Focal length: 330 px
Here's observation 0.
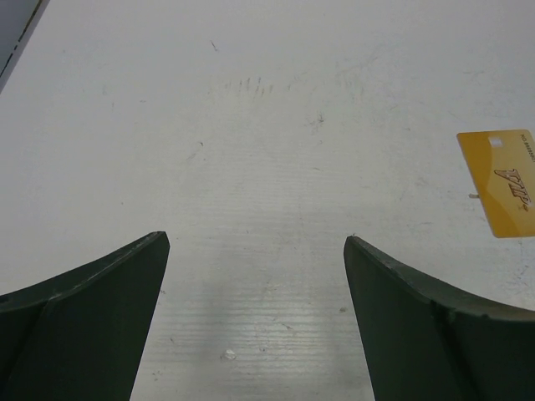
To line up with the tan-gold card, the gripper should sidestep right.
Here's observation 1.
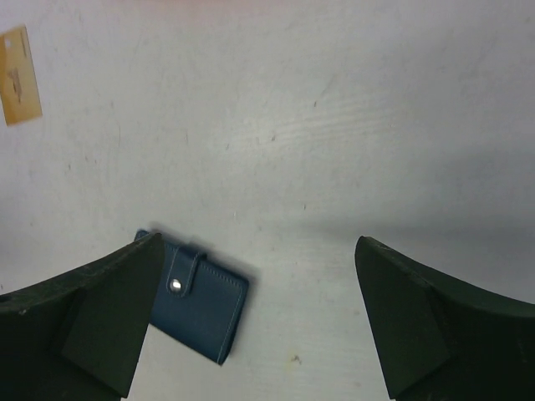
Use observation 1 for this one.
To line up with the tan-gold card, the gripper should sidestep left.
